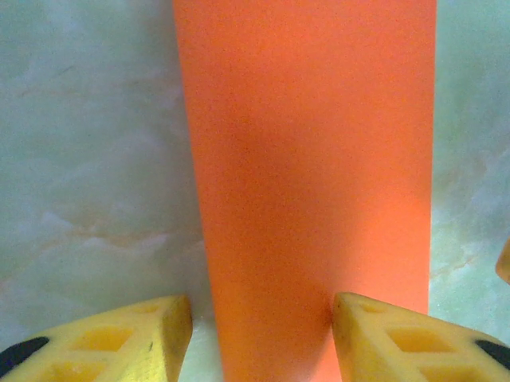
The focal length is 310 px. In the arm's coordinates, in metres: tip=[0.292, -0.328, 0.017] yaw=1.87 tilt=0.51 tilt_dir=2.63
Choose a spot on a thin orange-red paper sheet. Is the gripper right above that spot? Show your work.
Thin orange-red paper sheet: pixel (308, 93)
Going straight down, the gripper lands at: (255, 284)
Error right in the picture: about 0.016 m
Error up in the picture: about 0.058 m
Picture right, in the arm's axes = (cos(yaw), sin(yaw)) = (cos(1.87), sin(1.87)) = (-0.295, 0.956)
Picture up, in the arm's axes = (-sin(yaw), cos(yaw)) = (-0.956, -0.295)
Move = error right * picture right + error up * picture up = 0.016 * (-0.295, 0.956) + 0.058 * (-0.956, -0.295) = (-0.060, -0.002) m
New position = tip + move = (0.292, -0.328) + (-0.060, -0.002) = (0.232, -0.330) m
Distance to move = sqrt((-0.060)^2 + (-0.002)^2) = 0.060 m
Lined up (within 0.02 m)? 0.060 >= 0.02, so no
